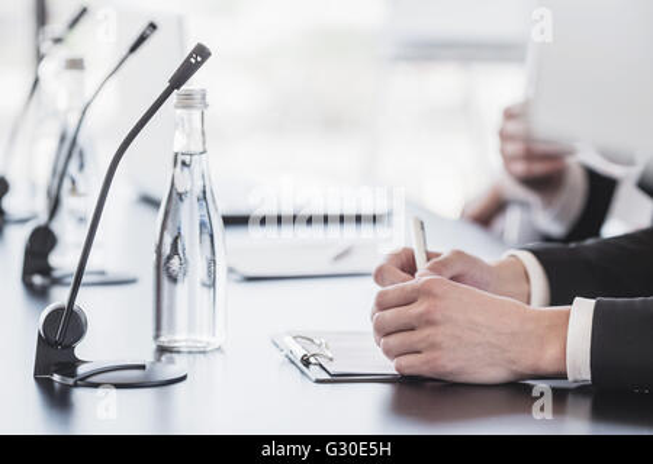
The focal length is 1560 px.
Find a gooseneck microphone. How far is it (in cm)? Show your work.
Position in the image: (73, 316)
Edge pixels: (79, 383), (198, 44)
Apparent span = sqrt((198 - 79)^2 + (383 - 44)^2) = 359 px
True span: about 31.5 cm
Depth = focal length * true span / apparent span = 1560 * 31.5 / 359 = 136.9 cm
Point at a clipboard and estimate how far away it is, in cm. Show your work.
Position in the image: (337, 357)
Edge pixels: (273, 342), (411, 377)
Apparent span = sqrt((411 - 273)^2 + (377 - 342)^2) = 142 px
True span: about 13.0 cm
Depth = focal length * true span / apparent span = 1560 * 13.0 / 142 = 142.8 cm
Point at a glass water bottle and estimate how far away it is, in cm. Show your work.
Position in the image: (189, 242)
Edge pixels: (189, 350), (192, 89)
Apparent span = sqrt((192 - 189)^2 + (350 - 89)^2) = 261 px
True span: about 24.9 cm
Depth = focal length * true span / apparent span = 1560 * 24.9 / 261 = 148.8 cm
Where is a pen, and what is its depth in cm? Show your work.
Position in the image: (420, 242)
Edge pixels: (417, 216), (421, 268)
Apparent span = sqrt((421 - 417)^2 + (268 - 216)^2) = 52 px
True span: about 5.3 cm
Depth = focal length * true span / apparent span = 1560 * 5.3 / 52 = 159.0 cm
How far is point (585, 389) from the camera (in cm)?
137.0
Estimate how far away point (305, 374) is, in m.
1.38
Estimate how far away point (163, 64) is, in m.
2.19
